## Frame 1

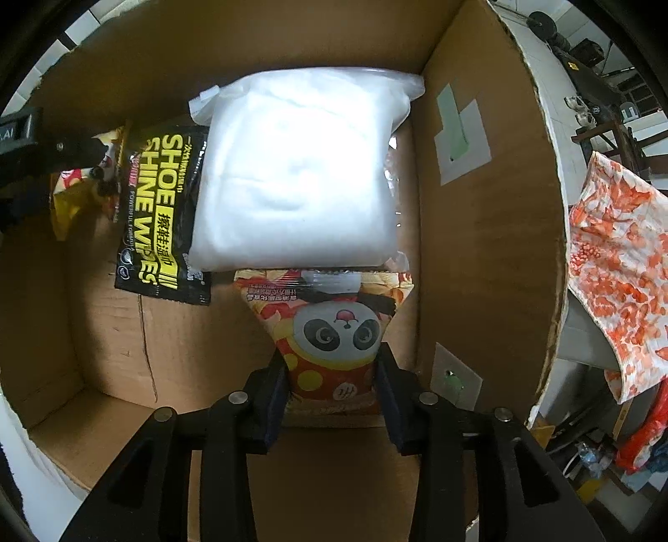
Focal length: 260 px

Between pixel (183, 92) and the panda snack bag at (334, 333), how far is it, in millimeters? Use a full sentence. Pixel (183, 92) lies at a distance from the panda snack bag at (334, 333) of about 174 millimeters.
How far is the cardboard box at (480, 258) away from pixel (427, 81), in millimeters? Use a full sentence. A string stretched from the cardboard box at (480, 258) to pixel (427, 81) would measure 105 millimeters.
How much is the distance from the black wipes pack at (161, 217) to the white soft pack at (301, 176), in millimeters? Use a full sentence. The black wipes pack at (161, 217) and the white soft pack at (301, 176) are 106 millimeters apart.
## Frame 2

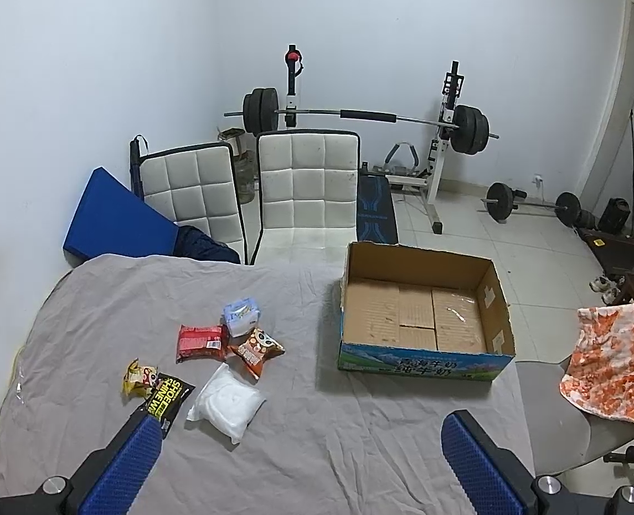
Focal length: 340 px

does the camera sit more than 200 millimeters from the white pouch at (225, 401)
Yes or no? yes
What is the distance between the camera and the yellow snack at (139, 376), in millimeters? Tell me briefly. The depth of the yellow snack at (139, 376) is 559 millimeters.
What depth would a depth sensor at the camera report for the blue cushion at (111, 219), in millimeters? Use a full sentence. From the viewpoint of this photo, the blue cushion at (111, 219) is 940 millimeters away.
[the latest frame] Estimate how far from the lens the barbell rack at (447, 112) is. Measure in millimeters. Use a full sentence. Seen from the camera, the barbell rack at (447, 112) lies at a depth of 1907 millimeters.
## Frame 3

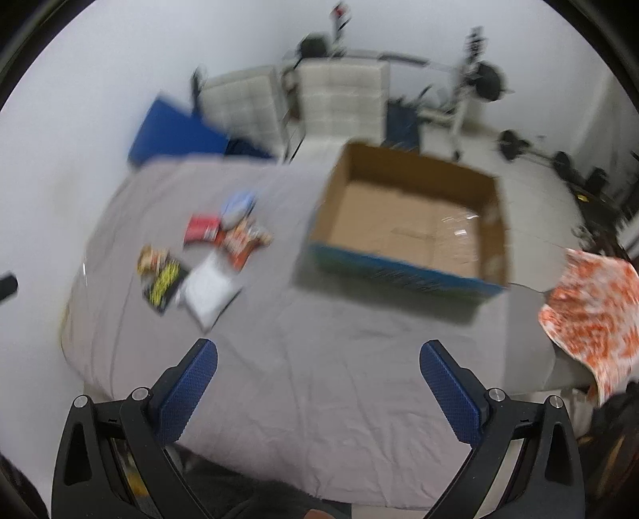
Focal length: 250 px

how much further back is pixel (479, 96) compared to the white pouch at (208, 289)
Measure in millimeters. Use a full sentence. Taking the white pouch at (208, 289) as the reference, pixel (479, 96) is farther away by 666 millimeters.
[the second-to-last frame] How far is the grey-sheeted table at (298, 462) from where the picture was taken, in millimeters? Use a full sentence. The range from the camera to the grey-sheeted table at (298, 462) is 480 millimeters.
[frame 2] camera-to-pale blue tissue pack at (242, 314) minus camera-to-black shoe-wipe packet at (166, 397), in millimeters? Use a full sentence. From the camera, the pale blue tissue pack at (242, 314) is more distant than the black shoe-wipe packet at (166, 397) by 114 millimeters.
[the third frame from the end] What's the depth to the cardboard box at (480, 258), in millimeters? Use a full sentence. From the lens, the cardboard box at (480, 258) is about 89 millimeters away.
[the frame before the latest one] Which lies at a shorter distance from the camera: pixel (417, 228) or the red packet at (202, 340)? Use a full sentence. Comparing how far pixel (417, 228) and the red packet at (202, 340) are from the camera, the nearer is the red packet at (202, 340).
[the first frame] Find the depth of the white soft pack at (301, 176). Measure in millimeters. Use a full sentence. Looking through the camera, the white soft pack at (301, 176) is about 88 millimeters away.
